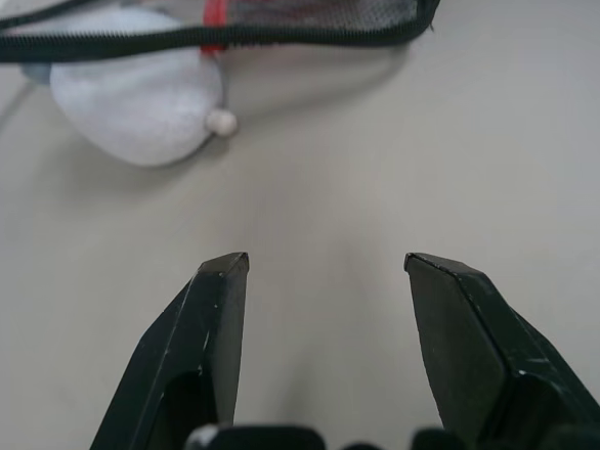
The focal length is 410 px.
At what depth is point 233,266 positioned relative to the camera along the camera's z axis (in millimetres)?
85

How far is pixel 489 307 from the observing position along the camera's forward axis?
7.0cm

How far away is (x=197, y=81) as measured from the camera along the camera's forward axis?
0.194 meters

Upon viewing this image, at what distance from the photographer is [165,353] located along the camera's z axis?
63 mm

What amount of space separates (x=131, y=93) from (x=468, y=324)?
0.175m

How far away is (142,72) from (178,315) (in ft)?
0.500

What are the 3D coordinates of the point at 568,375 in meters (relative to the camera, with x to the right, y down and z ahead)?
(0.041, 0.023, 0.061)

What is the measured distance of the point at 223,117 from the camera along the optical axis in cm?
20.3

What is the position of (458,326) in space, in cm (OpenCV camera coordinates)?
(2.9, 1.9, 7.4)

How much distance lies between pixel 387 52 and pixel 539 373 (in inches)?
7.33

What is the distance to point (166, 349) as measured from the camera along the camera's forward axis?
2.51 inches

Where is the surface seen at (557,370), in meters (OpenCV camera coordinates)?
(0.040, 0.022, 0.061)

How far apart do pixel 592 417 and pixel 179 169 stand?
0.660ft

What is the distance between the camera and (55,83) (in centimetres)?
18.5

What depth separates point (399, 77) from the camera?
20.2 centimetres

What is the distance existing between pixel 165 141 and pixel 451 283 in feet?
0.531

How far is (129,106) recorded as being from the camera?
0.611 ft

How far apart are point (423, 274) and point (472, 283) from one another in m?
0.020
